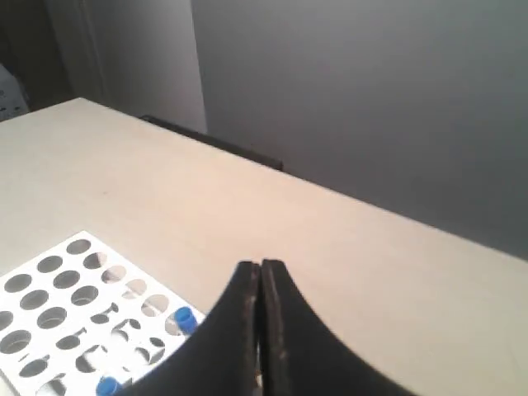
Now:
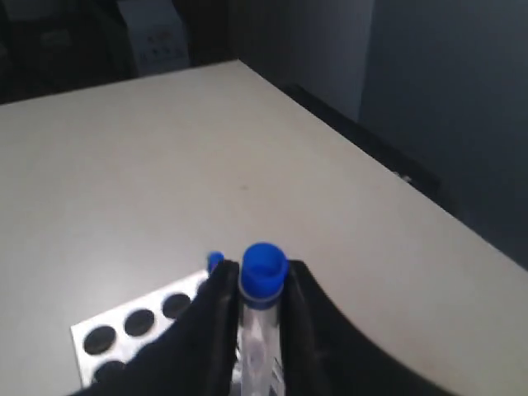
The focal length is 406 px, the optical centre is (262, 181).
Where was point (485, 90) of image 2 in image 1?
[292, 83]
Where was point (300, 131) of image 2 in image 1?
[150, 142]
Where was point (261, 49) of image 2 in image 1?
[105, 90]
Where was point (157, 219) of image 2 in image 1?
[26, 240]
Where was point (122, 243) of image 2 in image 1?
out of view
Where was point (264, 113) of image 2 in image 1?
[114, 135]
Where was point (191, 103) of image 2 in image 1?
[39, 141]
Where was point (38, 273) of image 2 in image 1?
out of view
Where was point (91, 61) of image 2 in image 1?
out of view
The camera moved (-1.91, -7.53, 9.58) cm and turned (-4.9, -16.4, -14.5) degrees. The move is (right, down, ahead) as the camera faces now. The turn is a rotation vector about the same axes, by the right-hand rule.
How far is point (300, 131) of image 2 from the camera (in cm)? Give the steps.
Match in image 1: (150, 142)
Lens distortion: small
Without the rotation = (150, 142) rotated by (4.9, 16.4, 14.5) degrees = (284, 97)
Shift in y = 97 - 131 = -34 px
Pixels from centre = 97 - 181 = -84 px
Depth = (focal length * move down - pixels from centre * move ahead) / shift = (406 * (-7.53) - (-84) * 9.58) / (-34) = (-3057.18 - (-804.72)) / (-34) = -2252.46 / (-34) = 66.2 cm
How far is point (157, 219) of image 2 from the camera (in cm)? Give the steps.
Match in image 1: (26, 240)
Lens distortion: small
Without the rotation = (26, 240) rotated by (4.9, 16.4, 14.5) degrees = (160, 160)
Shift in y = 160 - 219 = -59 px
Pixels from centre = 160 - 181 = -21 px
Depth = (focal length * move down - pixels from centre * move ahead) / shift = (406 * (-7.53) - (-21) * 9.58) / (-59) = (-3057.18 - (-201.18)) / (-59) = -2856 / (-59) = 48.4 cm
